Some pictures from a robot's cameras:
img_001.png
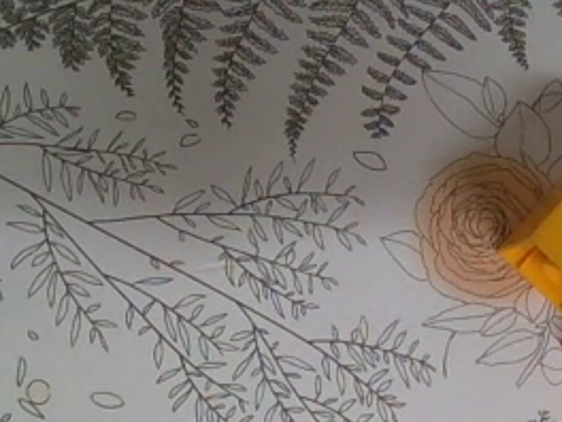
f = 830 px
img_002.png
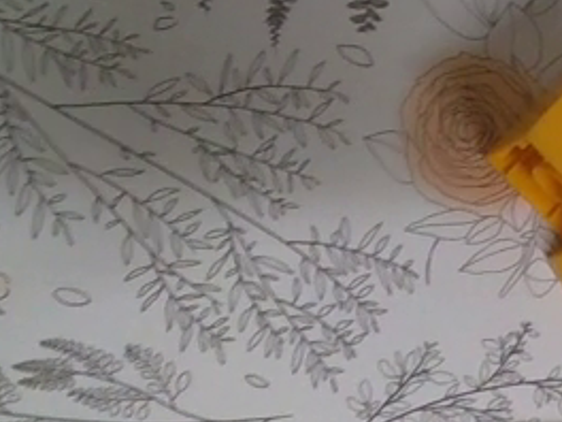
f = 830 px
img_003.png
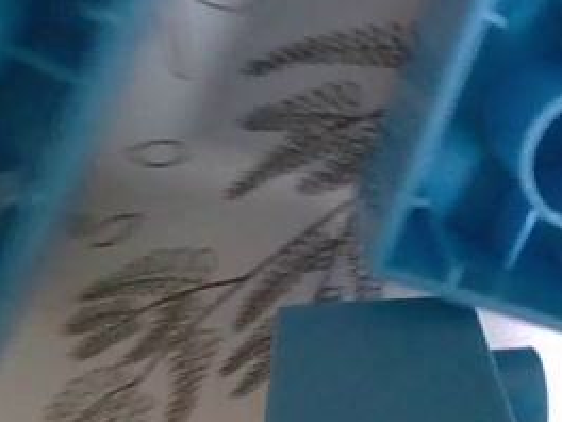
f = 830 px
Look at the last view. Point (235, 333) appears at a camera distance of 10.1 cm.
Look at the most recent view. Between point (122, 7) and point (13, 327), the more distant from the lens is point (13, 327).
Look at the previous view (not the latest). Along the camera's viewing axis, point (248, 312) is 20.5 cm out.
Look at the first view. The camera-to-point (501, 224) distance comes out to 21.8 cm.
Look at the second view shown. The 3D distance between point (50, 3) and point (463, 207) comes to 11.0 cm.
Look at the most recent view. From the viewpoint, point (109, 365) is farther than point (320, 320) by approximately 2.1 cm.
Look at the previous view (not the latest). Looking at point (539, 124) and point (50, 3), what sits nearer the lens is point (539, 124).
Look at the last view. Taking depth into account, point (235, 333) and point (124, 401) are 1.6 cm apart.
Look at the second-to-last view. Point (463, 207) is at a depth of 21.0 cm.
